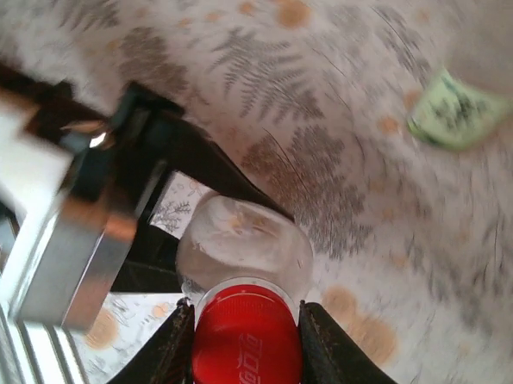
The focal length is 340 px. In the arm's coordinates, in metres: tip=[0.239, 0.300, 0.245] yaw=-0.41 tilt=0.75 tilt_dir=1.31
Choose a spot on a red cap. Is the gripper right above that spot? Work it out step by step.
Red cap: pixel (247, 350)
Spot straight below the gripper: (245, 322)
Gap right in the image ≈ 0.002 m
Gap up in the image ≈ -0.006 m
Image right, in the arm's axes = (cos(yaw), sin(yaw)) = (cos(-0.41), sin(-0.41)) = (0.917, -0.399)
Image up, in the arm's axes = (-sin(yaw), cos(yaw)) = (0.399, 0.917)
Move = gap right × image right + gap up × image up = 0.002 × (0.917, -0.399) + (-0.006) × (0.399, 0.917) = (-0.001, -0.006) m
Goal = tip + move = (0.239, 0.300) + (-0.001, -0.006) = (0.238, 0.294) m
Length of the move = √((-0.001)² + (-0.006)²) = 0.006 m
Lined up (within 0.02 m)? 0.006 < 0.02, so yes
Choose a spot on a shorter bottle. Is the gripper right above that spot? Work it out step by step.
Shorter bottle: pixel (243, 262)
Spot straight below the gripper: (245, 322)
Gap right in the image ≈ -0.005 m
Gap up in the image ≈ 0.023 m
Image right, in the arm's axes = (cos(yaw), sin(yaw)) = (cos(-0.41), sin(-0.41)) = (0.917, -0.399)
Image up, in the arm's axes = (-sin(yaw), cos(yaw)) = (0.399, 0.917)
Move = gap right × image right + gap up × image up = -0.005 × (0.917, -0.399) + 0.023 × (0.399, 0.917) = (0.005, 0.023) m
Goal = tip + move = (0.239, 0.300) + (0.005, 0.023) = (0.244, 0.323) m
Length of the move = √(0.005² + 0.023²) = 0.024 m
Lined up (within 0.02 m)? 0.024 ≥ 0.02, so no
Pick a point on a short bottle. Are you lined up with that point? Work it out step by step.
Short bottle: pixel (466, 102)
Spot straight below the gripper: (245, 322)
Gap right in the image ≈ 0.142 m
Gap up in the image ≈ 0.138 m
Image right, in the arm's axes = (cos(yaw), sin(yaw)) = (cos(-0.41), sin(-0.41)) = (0.917, -0.399)
Image up, in the arm's axes = (-sin(yaw), cos(yaw)) = (0.399, 0.917)
Move = gap right × image right + gap up × image up = 0.142 × (0.917, -0.399) + 0.138 × (0.399, 0.917) = (0.185, 0.070) m
Goal = tip + move = (0.239, 0.300) + (0.185, 0.070) = (0.424, 0.370) m
Length of the move = √(0.185² + 0.070²) = 0.198 m
Lined up (within 0.02 m)? 0.198 ≥ 0.02, so no
